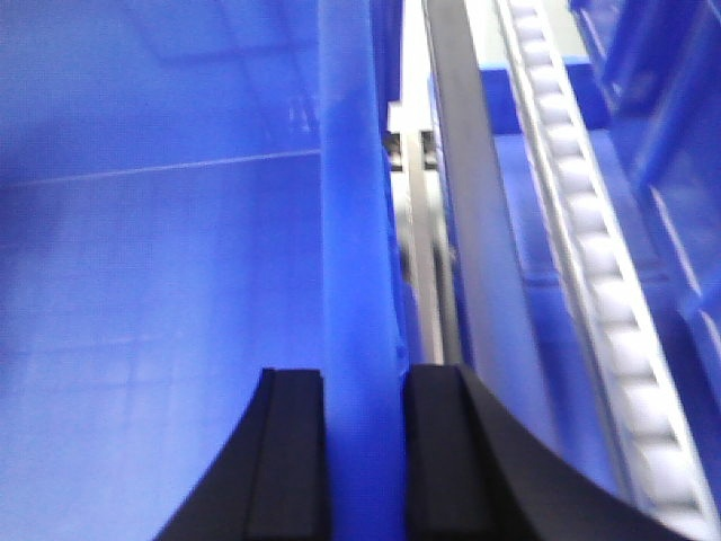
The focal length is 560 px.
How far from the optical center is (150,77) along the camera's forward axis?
0.274 metres

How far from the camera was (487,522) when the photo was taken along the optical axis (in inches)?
2.98

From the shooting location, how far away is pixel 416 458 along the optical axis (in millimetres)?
91

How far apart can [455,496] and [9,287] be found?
1.065 feet

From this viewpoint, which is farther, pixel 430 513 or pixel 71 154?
pixel 71 154

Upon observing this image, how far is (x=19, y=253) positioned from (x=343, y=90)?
25.5 centimetres

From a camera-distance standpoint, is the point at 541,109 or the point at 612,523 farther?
the point at 541,109

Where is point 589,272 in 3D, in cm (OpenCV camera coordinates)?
(15.2, 1.2, 37.0)

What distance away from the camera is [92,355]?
29.7 cm

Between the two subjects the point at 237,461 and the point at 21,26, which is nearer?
the point at 237,461

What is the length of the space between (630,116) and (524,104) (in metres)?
0.081

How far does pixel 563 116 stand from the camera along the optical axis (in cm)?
42.9

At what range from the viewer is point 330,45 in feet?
0.631

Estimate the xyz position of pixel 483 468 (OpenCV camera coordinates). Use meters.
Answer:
(0.019, 0.032, 0.084)

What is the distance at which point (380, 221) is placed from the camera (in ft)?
0.446

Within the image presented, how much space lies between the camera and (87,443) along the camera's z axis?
10.83 inches

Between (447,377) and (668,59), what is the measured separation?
35.4 centimetres

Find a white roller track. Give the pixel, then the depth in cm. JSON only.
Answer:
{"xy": [585, 247], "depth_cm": 37.7}
